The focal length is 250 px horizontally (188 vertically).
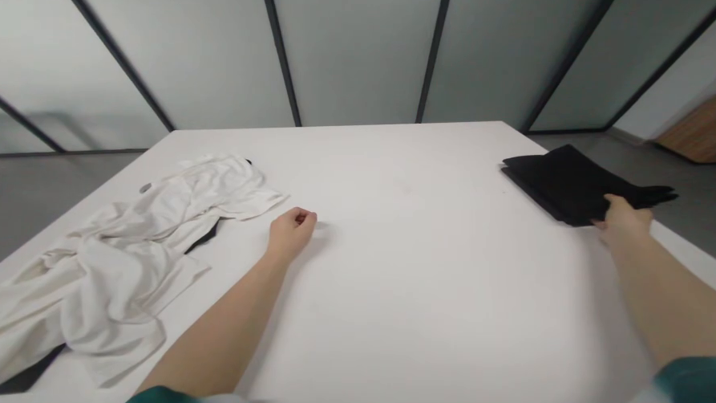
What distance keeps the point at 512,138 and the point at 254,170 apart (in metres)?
0.811

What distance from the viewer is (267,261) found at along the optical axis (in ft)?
1.237

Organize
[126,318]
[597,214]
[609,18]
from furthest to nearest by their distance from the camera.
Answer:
[609,18] → [597,214] → [126,318]

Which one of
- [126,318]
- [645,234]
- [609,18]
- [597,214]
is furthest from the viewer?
[609,18]

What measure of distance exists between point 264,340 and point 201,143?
0.737 metres

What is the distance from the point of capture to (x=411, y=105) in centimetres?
197.5

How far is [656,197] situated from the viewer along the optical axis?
46.5 cm

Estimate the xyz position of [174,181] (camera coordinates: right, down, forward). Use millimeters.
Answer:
(-399, -59, 540)

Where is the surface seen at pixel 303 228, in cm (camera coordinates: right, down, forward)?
(-9.1, 6.0, 42.2)

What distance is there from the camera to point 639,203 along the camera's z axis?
0.472 meters

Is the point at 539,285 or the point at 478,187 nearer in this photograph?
the point at 539,285

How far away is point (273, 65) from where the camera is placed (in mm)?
1608

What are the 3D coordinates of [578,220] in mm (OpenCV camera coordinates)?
(446, 50, 508)

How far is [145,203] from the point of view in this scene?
0.477 m

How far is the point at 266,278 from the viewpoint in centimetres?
36.2

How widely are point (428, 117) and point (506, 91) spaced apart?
58.6cm

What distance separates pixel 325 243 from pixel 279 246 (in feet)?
0.307

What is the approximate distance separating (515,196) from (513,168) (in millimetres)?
136

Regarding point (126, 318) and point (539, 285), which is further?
point (539, 285)

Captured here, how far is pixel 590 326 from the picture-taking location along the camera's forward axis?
354mm

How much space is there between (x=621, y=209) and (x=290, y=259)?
0.569 metres

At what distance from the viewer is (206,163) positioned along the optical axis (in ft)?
1.990
